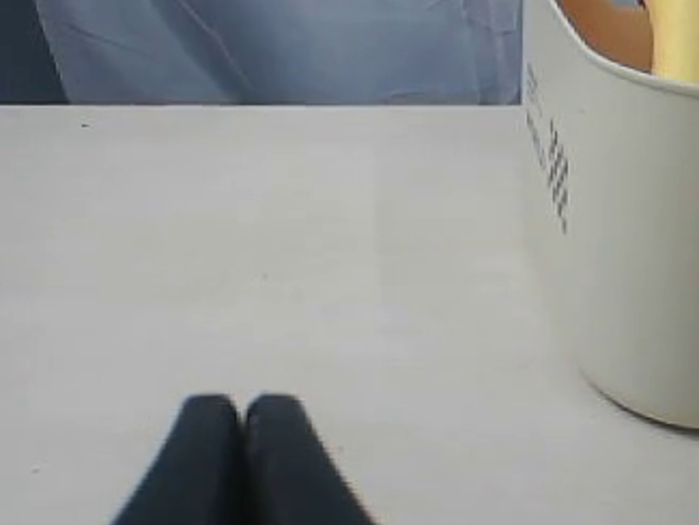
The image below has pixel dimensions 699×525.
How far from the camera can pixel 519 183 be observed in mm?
612

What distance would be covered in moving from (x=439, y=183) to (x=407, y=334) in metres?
0.150

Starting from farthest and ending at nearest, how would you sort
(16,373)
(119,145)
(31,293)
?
1. (119,145)
2. (31,293)
3. (16,373)

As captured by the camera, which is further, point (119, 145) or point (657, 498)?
point (119, 145)

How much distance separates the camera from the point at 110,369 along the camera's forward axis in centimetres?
45.8

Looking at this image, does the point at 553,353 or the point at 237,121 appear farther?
the point at 237,121

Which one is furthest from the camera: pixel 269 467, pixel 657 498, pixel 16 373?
pixel 16 373

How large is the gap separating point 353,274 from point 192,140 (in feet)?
0.604

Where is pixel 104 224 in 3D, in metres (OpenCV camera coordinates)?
(-0.133, -0.020, 0.564)

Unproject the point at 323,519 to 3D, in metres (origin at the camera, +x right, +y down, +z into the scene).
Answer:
(-0.002, 0.021, 0.090)

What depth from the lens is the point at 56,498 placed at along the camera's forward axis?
1.284 feet

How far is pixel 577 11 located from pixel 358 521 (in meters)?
0.501

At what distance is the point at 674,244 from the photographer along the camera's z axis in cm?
38.3

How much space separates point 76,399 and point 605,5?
33.5 cm

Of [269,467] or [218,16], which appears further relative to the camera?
[218,16]

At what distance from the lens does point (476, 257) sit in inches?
21.34

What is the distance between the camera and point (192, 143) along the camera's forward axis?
65.2cm

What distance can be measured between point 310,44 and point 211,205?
325 millimetres

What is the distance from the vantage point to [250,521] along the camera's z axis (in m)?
0.099

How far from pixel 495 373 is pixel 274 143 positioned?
0.251 metres

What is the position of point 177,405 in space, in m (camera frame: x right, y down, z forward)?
(-0.071, 0.059, 0.437)

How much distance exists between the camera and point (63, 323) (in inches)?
19.07

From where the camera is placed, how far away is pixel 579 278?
43.4 cm
